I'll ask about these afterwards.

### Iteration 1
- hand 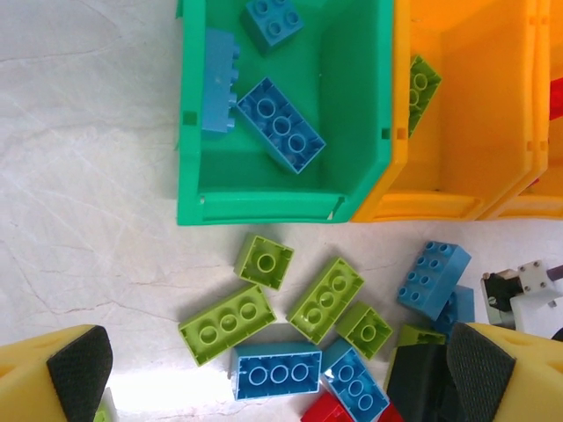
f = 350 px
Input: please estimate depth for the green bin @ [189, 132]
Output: Approximately 0.171 m
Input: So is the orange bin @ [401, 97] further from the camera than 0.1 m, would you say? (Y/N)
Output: Y
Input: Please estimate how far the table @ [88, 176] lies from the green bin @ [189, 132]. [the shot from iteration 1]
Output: Approximately 0.096 m

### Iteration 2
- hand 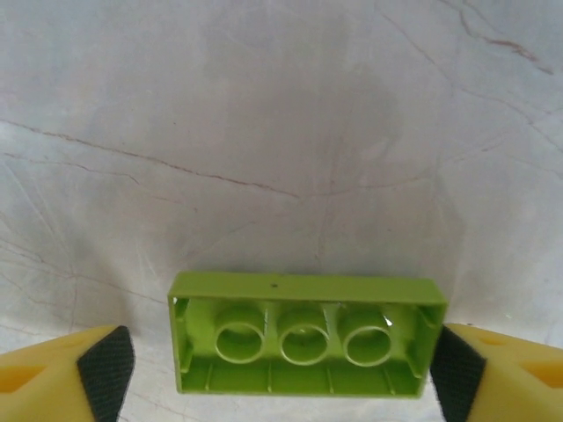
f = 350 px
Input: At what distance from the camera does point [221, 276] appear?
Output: Approximately 0.086 m
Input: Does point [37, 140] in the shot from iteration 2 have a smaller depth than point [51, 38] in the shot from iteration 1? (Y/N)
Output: Y
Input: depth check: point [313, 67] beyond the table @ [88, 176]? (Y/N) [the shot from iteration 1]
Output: Y
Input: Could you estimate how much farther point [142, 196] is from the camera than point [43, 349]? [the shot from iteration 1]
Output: Approximately 0.160 m
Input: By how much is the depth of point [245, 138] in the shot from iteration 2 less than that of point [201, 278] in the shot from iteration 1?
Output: 0.171 m
